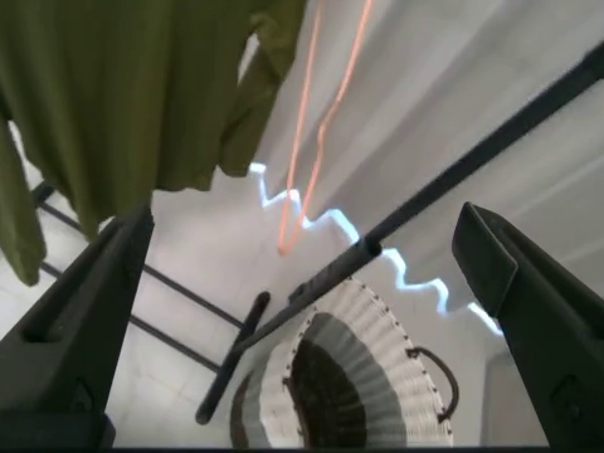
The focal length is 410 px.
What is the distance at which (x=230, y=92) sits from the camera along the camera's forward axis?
2.009 ft

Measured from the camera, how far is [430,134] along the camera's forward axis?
1.064 metres

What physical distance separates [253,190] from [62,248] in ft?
2.054

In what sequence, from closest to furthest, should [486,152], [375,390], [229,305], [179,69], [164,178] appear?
1. [486,152]
2. [179,69]
3. [164,178]
4. [375,390]
5. [229,305]

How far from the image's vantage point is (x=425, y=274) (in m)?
1.467

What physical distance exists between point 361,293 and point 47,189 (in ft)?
3.006

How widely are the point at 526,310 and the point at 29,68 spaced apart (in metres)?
0.505

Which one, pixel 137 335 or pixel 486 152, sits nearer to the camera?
pixel 486 152

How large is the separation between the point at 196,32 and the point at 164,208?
840 millimetres

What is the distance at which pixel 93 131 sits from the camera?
52.2 centimetres

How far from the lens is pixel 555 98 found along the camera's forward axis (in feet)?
1.109

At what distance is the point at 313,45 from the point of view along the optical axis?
39.89 inches

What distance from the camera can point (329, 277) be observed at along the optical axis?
66.4 cm

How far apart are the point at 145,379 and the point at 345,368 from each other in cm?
52.0

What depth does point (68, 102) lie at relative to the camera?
1.511 ft

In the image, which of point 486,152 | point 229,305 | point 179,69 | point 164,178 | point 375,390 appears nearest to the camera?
point 486,152

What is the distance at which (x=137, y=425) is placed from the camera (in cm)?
97.5

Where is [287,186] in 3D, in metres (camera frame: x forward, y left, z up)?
(1.354, 0.049, 0.132)

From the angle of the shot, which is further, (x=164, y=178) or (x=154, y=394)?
(x=154, y=394)

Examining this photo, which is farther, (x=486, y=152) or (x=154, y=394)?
(x=154, y=394)

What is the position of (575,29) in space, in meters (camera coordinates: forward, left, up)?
(0.789, -0.511, 0.369)

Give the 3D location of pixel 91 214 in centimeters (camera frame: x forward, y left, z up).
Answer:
(62.3, 33.4, 1.9)

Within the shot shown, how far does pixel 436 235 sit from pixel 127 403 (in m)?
1.020
